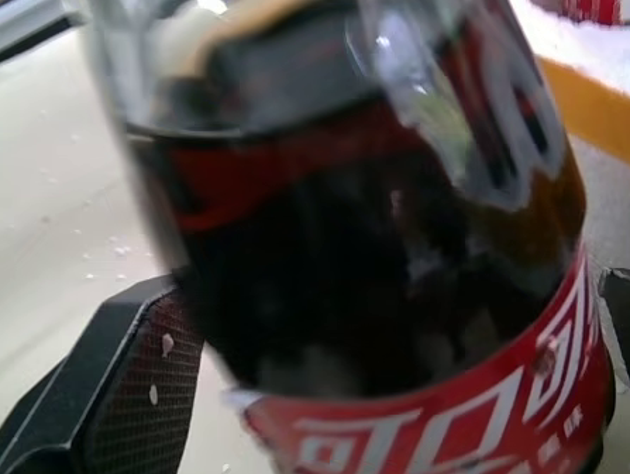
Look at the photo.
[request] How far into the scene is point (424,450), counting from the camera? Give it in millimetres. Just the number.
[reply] 64
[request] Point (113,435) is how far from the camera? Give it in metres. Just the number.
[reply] 0.062
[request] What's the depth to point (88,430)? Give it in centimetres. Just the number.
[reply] 5.7
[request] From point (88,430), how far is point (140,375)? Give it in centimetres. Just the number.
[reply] 1.2
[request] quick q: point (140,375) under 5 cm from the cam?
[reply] no
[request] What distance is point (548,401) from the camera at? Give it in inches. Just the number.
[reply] 2.7
